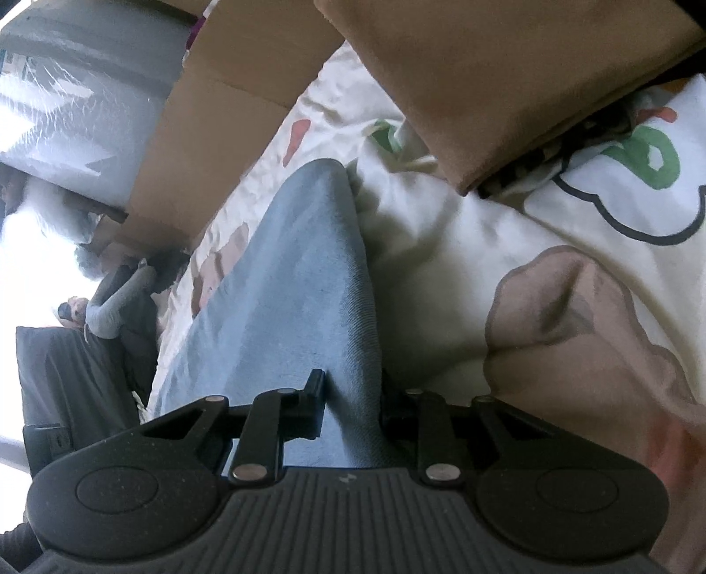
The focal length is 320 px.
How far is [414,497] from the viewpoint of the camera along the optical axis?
4.9cm

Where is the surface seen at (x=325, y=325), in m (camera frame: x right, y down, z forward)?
(-0.009, 0.013, 0.143)

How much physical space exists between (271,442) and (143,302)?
78.2 cm

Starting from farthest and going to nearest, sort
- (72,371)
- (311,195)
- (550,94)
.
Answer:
(72,371)
(311,195)
(550,94)

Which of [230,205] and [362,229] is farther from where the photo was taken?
[230,205]

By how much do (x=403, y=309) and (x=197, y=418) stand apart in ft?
0.400

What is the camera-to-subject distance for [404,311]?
172 millimetres

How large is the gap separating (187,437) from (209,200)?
28.81 inches

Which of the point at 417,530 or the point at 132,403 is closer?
the point at 417,530

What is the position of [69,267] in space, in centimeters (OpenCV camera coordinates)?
(-88.5, -8.9, 75.4)

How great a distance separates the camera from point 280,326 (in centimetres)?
18.2

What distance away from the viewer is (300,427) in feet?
0.299

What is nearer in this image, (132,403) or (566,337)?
(566,337)

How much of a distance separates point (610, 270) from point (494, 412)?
0.264ft

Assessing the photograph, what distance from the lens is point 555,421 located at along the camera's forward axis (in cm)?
10.7

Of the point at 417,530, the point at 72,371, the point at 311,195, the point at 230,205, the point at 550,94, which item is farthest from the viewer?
the point at 72,371

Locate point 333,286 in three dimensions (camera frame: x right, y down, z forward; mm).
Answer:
(-6, -4, 146)

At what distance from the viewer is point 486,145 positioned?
0.119m

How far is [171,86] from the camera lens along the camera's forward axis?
0.495 metres

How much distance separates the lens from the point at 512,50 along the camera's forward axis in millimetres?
98

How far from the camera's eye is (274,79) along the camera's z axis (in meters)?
0.417

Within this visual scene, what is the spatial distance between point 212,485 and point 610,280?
136mm

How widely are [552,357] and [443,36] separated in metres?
0.157
